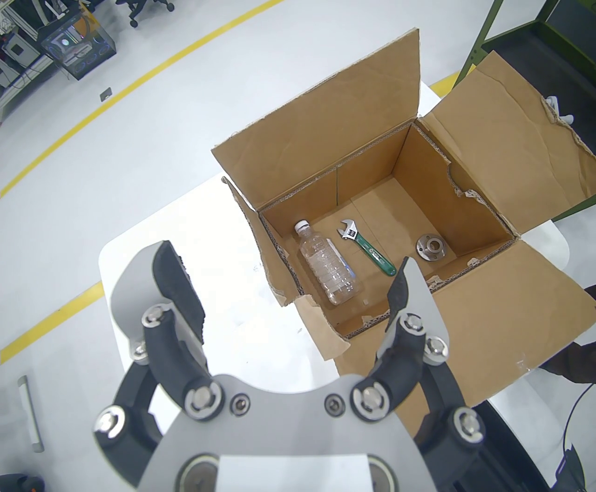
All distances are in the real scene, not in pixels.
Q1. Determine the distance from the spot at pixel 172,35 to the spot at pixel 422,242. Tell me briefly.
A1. Roughly 2546 mm.

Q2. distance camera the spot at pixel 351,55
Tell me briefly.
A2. Depth: 1372 mm.

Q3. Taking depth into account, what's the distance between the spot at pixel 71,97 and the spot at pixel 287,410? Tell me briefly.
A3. I'd say 2995 mm.

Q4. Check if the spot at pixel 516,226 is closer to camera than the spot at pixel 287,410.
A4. Nope.

